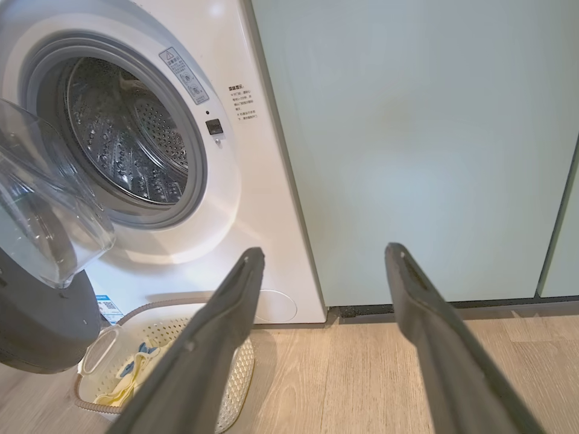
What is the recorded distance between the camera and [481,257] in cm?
49.0

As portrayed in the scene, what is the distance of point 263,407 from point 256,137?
19.48 inches

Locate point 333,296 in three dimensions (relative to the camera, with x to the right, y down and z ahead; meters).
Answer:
(0.091, 0.167, 0.611)

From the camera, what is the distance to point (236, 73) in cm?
40.7

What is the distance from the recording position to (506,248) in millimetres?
469

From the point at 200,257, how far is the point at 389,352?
0.437m

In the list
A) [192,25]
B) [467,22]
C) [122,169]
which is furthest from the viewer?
[122,169]

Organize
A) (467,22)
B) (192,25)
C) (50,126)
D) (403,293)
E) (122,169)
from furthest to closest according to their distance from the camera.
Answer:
(122,169), (50,126), (192,25), (467,22), (403,293)

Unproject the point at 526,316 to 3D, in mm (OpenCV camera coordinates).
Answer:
(514, 218, 579)

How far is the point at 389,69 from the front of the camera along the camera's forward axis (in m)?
0.366

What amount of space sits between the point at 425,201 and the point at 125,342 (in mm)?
665

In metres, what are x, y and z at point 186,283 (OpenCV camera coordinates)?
(-0.226, 0.148, 0.682)

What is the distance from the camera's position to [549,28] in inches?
11.91

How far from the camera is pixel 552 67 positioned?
1.056 ft

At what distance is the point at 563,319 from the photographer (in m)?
0.549

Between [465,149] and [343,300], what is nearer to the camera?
[465,149]

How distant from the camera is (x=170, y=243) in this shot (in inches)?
25.26

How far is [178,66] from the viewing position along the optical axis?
1.431 feet

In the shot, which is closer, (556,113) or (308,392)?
(556,113)

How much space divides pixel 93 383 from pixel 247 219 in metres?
0.415

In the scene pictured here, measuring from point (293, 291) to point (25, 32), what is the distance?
2.011 feet

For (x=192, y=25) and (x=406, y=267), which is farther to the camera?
(x=192, y=25)

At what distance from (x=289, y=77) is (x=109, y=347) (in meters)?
0.621
